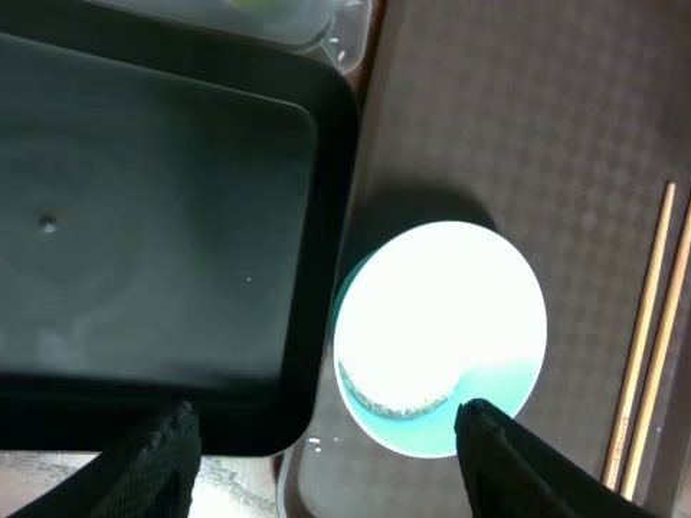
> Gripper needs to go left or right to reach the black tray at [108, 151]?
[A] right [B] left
B
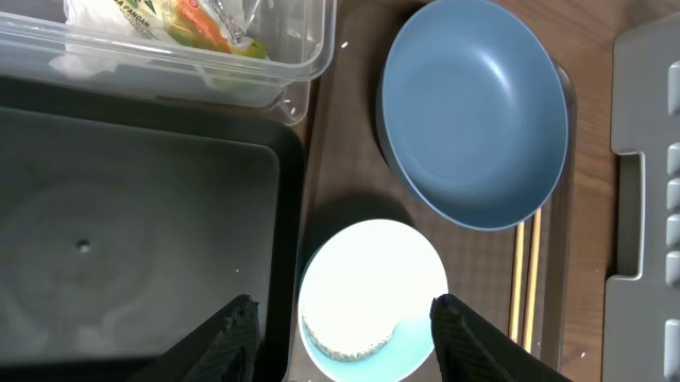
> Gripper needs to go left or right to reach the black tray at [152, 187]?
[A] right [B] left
B
